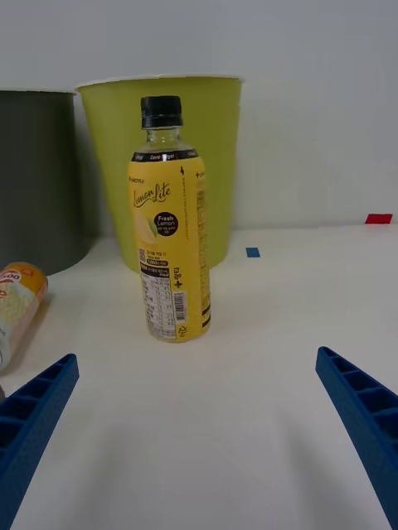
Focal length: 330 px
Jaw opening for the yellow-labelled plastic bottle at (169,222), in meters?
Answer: roughly 0.059 meters
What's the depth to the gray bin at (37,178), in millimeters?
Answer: roughly 393 millimeters
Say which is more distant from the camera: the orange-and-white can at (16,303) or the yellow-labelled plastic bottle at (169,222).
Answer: the orange-and-white can
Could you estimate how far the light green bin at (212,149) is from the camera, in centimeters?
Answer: roughly 36.8 centimeters
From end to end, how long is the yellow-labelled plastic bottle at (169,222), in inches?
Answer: roughly 8.0 inches
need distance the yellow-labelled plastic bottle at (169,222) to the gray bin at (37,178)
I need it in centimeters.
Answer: roughly 23.7 centimeters
